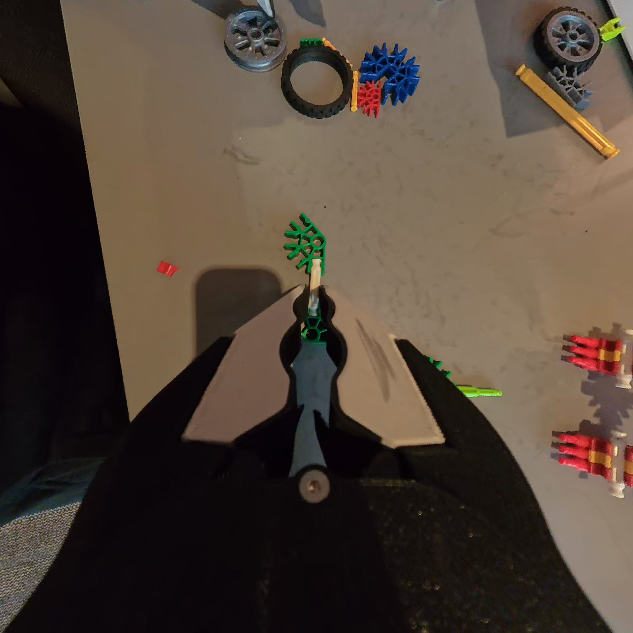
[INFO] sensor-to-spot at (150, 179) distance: 154mm
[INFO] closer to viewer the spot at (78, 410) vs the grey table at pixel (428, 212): The grey table at pixel (428, 212)
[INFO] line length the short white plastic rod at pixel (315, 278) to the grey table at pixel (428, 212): 85mm
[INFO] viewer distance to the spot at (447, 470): 58mm
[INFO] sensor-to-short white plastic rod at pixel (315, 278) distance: 151mm
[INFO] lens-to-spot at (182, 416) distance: 68mm
